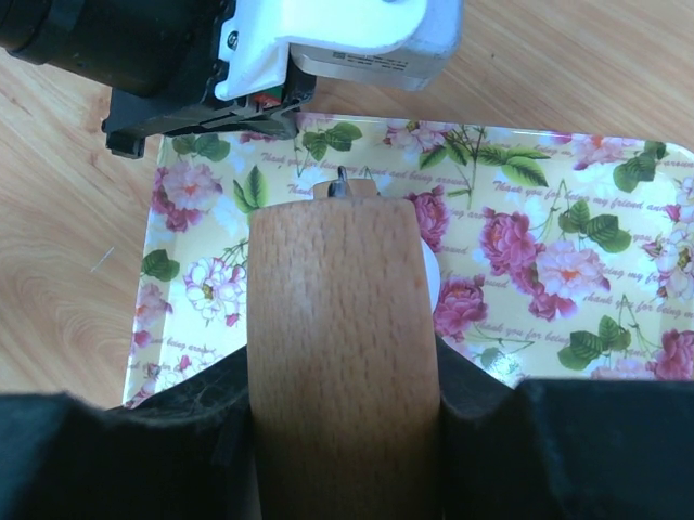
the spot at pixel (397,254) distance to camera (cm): 8
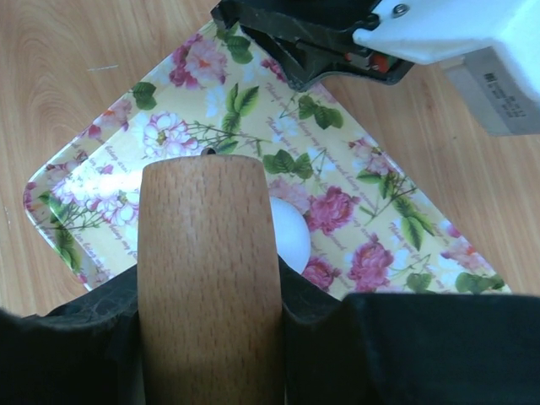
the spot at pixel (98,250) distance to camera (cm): 25
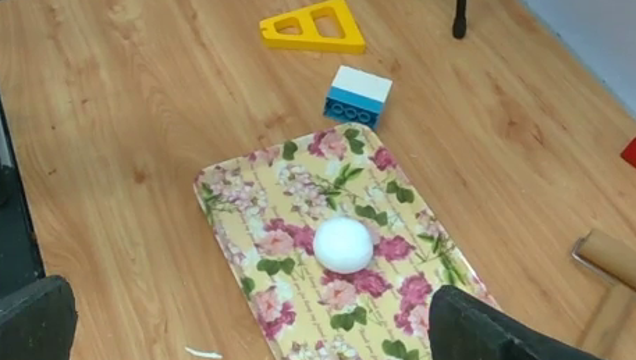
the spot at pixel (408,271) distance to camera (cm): 59
